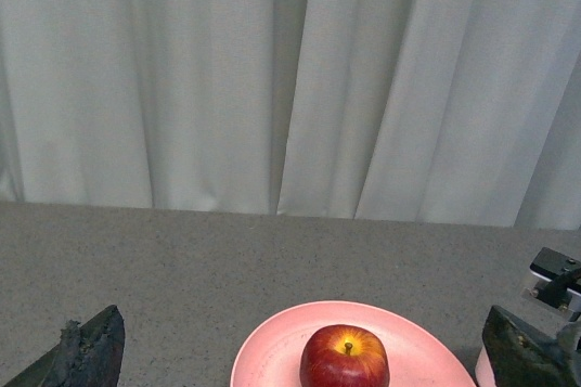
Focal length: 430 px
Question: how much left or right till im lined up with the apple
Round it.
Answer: Right by 6 centimetres

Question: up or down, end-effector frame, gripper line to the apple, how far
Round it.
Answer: Down by 20 centimetres

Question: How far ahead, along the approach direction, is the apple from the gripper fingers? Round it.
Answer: 17 centimetres

